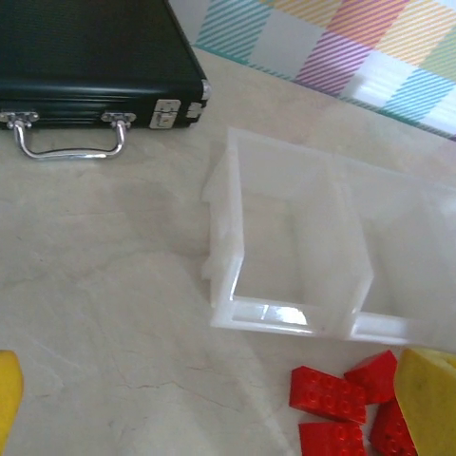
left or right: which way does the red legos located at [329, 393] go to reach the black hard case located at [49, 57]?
left
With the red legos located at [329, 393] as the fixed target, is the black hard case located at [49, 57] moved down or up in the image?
down
